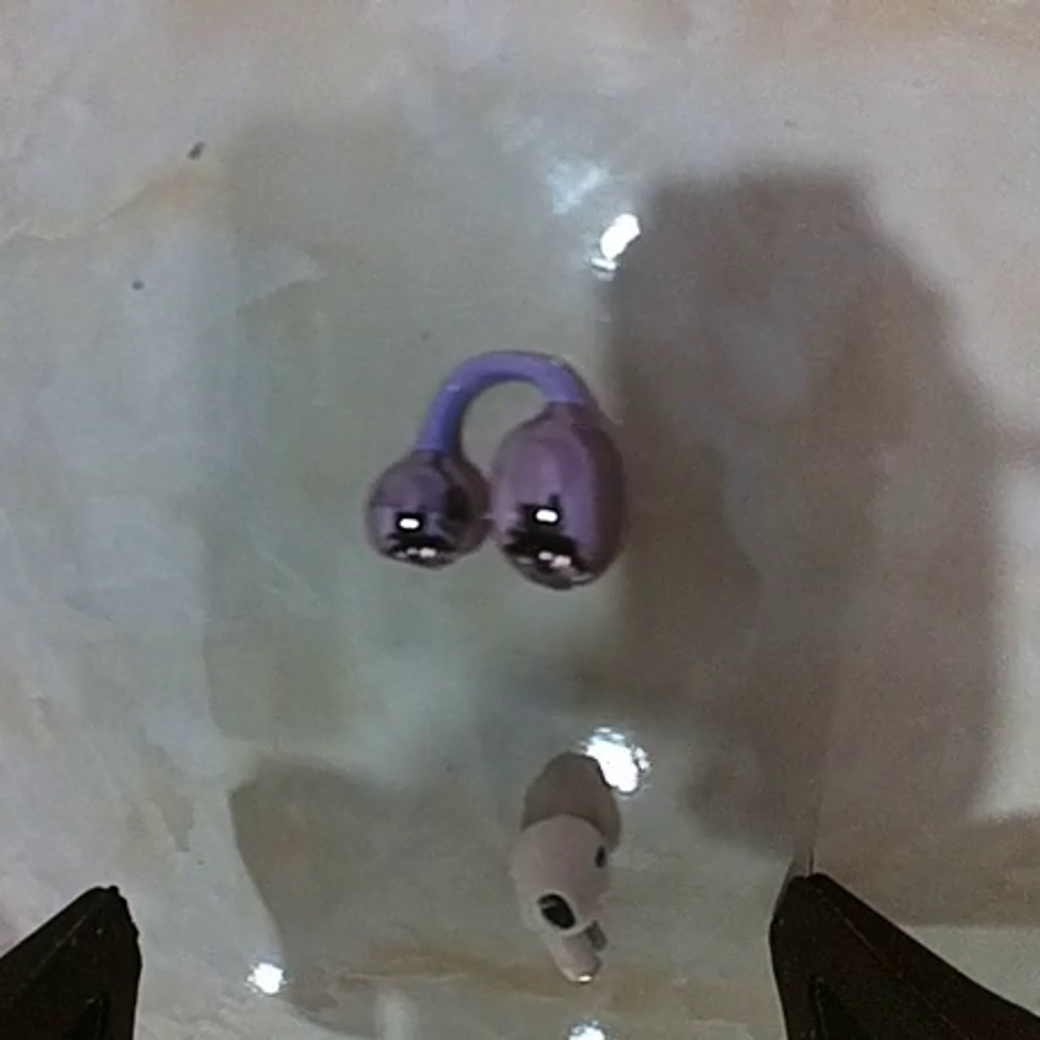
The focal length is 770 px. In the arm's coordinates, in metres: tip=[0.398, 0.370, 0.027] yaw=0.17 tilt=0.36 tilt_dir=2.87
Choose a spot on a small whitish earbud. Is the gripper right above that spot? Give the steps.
Small whitish earbud: at (567, 839)
Where the gripper would land: (492, 863)
Gap right in the image ≈ 0.012 m
Gap up in the image ≈ 0.011 m
Image right, in the arm's axes = (cos(yaw), sin(yaw)) = (cos(0.17), sin(0.17)) = (0.986, 0.169)
Image up, in the arm's axes = (-sin(yaw), cos(yaw)) = (-0.169, 0.986)
Move = gap right · image right + gap up · image up = 0.012 · (0.986, 0.169) + 0.011 · (-0.169, 0.986) = (0.010, 0.013) m
Goal = tip + move = (0.398, 0.370) + (0.010, 0.013) = (0.408, 0.383) m
Length of the move = √(0.010² + 0.013²) = 0.016 m
Lined up (within 0.02 m)? 0.016 < 0.02, so yes
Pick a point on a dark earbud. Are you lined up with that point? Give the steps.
Dark earbud: at (551, 499)
Where the gripper would land: (492, 863)
Gap right in the image ≈ 0.010 m
Gap up in the image ≈ 0.060 m
Image right, in the arm's axes = (cos(yaw), sin(yaw)) = (cos(0.17), sin(0.17)) = (0.986, 0.169)
Image up, in the arm's axes = (-sin(yaw), cos(yaw)) = (-0.169, 0.986)
Move = gap right · image right + gap up · image up = 0.010 · (0.986, 0.169) + 0.060 · (-0.169, 0.986) = (0.000, 0.061) m
Goal = tip + move = (0.398, 0.370) + (0.000, 0.061) = (0.398, 0.431) m
Length of the move = √(0.000² + 0.061²) = 0.061 m
Lined up (within 0.02 m)? 0.061 ≥ 0.02, so no
